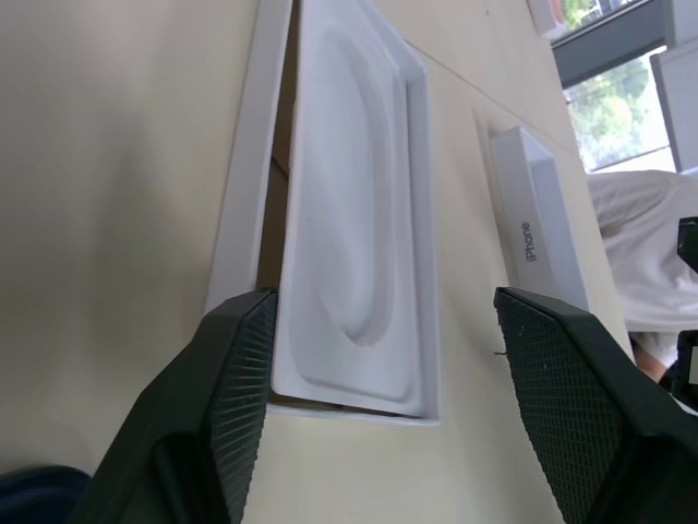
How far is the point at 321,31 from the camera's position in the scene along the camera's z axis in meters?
0.158

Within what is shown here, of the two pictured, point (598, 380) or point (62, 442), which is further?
point (62, 442)

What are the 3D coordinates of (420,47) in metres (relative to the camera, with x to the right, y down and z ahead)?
(0.044, -0.136, 0.267)

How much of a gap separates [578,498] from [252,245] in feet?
0.293

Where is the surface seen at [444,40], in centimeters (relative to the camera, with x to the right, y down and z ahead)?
(6.8, -16.0, 30.5)

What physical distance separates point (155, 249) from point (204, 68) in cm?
6.2

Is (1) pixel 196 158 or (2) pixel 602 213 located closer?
(1) pixel 196 158

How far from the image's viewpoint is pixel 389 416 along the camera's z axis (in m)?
0.145

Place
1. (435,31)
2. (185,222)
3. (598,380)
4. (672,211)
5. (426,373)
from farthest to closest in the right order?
(672,211), (435,31), (426,373), (185,222), (598,380)

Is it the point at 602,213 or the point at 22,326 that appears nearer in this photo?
the point at 22,326

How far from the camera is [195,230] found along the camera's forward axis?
0.117 metres

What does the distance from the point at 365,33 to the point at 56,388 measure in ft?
0.569

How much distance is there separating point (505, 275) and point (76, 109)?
269 mm

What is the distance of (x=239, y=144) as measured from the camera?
13.4 centimetres

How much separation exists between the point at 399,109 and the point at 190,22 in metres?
0.100

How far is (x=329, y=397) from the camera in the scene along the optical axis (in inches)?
4.51

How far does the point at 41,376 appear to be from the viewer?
0.281 feet

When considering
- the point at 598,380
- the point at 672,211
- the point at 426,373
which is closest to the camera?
the point at 598,380

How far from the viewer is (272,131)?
0.130 meters

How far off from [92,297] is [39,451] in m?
0.032

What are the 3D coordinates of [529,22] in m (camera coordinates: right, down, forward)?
(0.241, -0.326, 0.571)

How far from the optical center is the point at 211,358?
2.64 inches

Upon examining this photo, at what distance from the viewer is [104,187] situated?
0.334 ft
